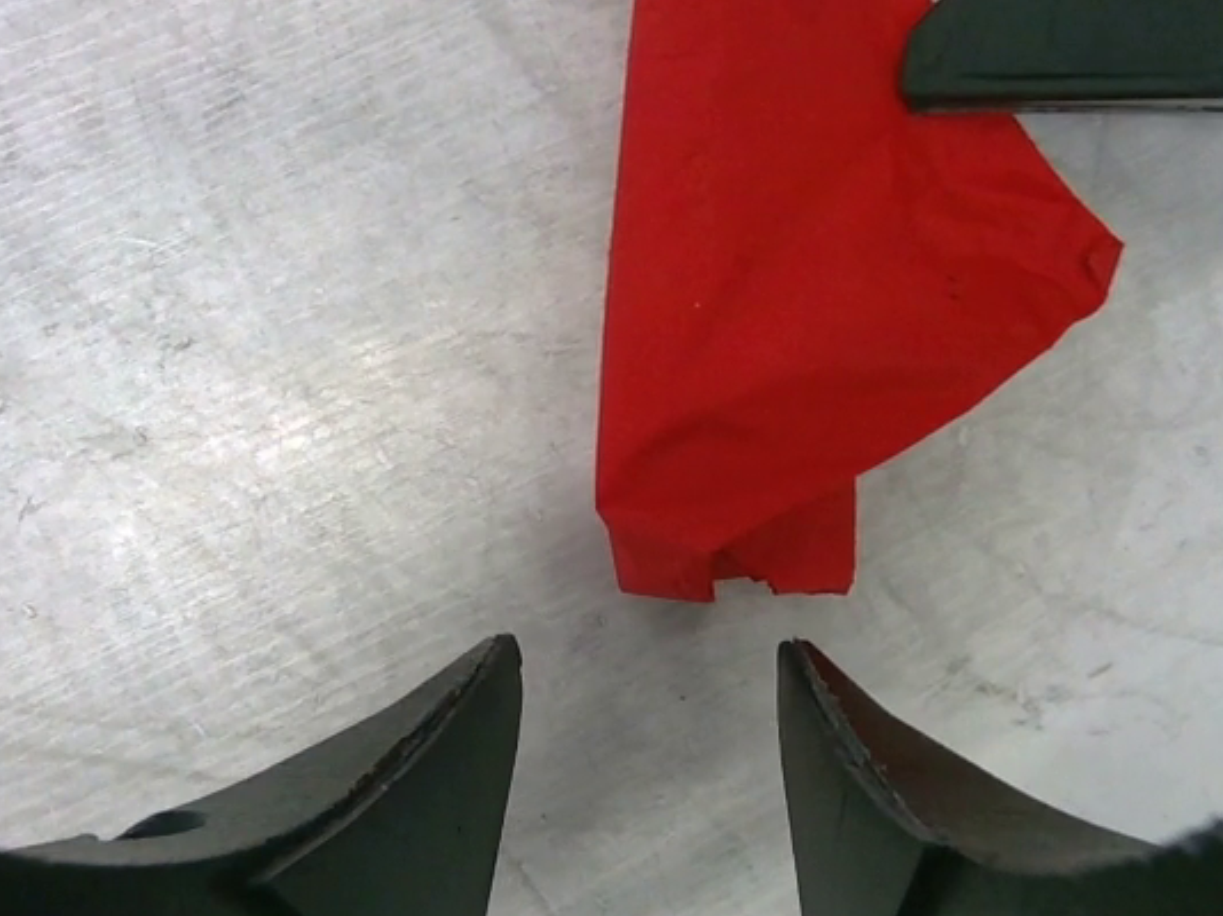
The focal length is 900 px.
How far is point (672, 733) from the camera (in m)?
0.20
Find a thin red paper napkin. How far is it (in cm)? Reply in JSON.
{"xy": [837, 262], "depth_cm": 17.6}
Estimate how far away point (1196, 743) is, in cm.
22.4
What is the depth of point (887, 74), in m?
0.18
